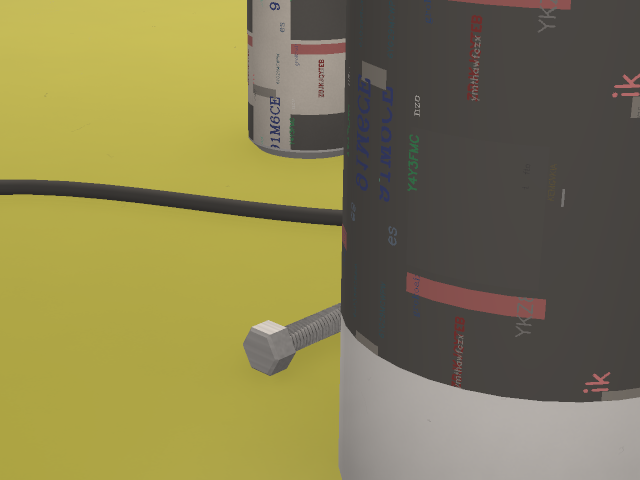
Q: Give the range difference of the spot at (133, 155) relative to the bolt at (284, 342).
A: about 19.7 centimetres
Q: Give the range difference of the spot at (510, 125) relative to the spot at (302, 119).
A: about -29.6 centimetres
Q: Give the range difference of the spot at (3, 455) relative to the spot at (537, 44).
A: about 7.9 centimetres
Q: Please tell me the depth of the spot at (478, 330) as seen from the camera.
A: about 23.4 centimetres
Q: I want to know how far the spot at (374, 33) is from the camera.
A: about 23.4 centimetres
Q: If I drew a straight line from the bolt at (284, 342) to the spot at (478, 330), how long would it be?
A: about 10.4 centimetres
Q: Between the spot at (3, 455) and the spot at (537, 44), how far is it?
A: about 16.3 centimetres
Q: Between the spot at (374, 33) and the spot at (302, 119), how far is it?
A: about 28.2 centimetres
